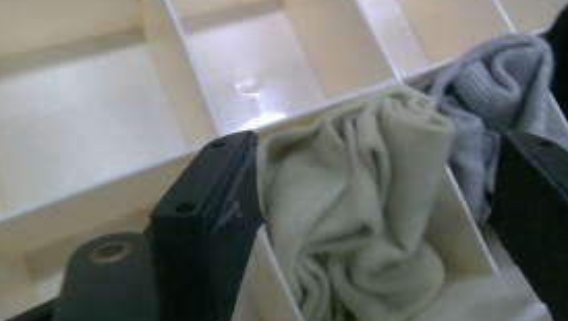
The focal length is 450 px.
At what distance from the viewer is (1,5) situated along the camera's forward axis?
0.131 meters

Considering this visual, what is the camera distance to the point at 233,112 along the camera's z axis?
0.169 m

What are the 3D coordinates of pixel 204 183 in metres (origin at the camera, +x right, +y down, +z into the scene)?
(-0.013, 0.004, 0.077)

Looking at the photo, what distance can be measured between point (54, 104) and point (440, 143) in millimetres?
123

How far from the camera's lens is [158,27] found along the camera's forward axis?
0.462 ft

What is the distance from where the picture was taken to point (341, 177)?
0.119 m

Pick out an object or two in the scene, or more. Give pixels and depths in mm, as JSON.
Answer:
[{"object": "crumpled cream cloth sock", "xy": [361, 220], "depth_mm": 111}, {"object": "grey knitted sock", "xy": [500, 94], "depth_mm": 127}]

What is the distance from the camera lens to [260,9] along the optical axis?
0.182m

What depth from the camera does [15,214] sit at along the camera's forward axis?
101 millimetres

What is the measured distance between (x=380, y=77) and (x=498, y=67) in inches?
1.43

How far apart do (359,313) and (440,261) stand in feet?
0.110

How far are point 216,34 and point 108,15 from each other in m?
0.038

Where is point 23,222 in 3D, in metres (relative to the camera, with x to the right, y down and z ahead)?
(-0.058, 0.014, 0.108)

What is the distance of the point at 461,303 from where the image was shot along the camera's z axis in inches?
4.53

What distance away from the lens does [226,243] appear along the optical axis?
77mm

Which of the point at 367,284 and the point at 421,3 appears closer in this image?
the point at 367,284

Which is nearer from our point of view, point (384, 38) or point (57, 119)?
point (57, 119)

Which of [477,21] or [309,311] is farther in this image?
[477,21]
